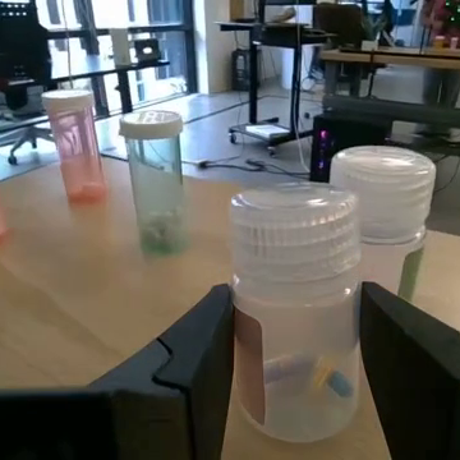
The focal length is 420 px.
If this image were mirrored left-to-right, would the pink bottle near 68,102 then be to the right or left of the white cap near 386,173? Right
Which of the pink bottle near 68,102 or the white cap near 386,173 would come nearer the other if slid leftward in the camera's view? The white cap
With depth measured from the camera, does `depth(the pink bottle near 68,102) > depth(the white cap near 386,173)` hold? Yes
